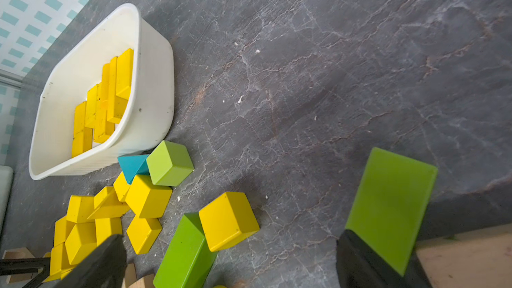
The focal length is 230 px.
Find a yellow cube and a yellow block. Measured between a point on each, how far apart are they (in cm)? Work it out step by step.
Yellow cube: at (230, 223), depth ≈ 16.5 cm
Yellow block: at (142, 231), depth ≈ 23.5 cm
Difference in the image plane ≈ 9.5 cm
Depth difference = 23.5 − 16.5 = 7.0 cm
Total distance = √(difference in the image plane² + depth difference²) = √(9.5² + 7.0²) = 11.8 cm
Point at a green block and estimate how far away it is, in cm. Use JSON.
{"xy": [395, 189], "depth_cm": 11.8}
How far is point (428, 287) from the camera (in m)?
0.12
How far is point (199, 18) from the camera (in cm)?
28.8
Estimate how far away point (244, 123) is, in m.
0.21
